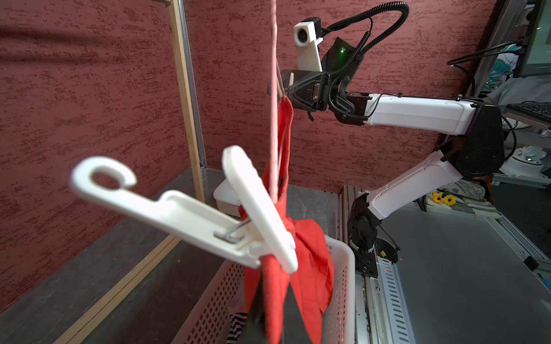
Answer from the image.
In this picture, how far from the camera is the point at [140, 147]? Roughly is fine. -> It's 0.69 m away.
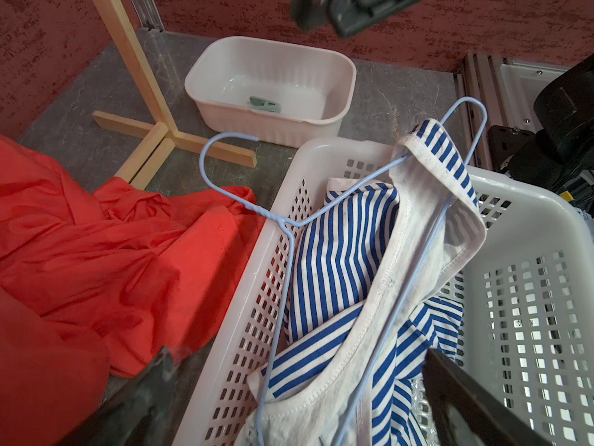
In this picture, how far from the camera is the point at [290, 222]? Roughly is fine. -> It's 0.22 m away.
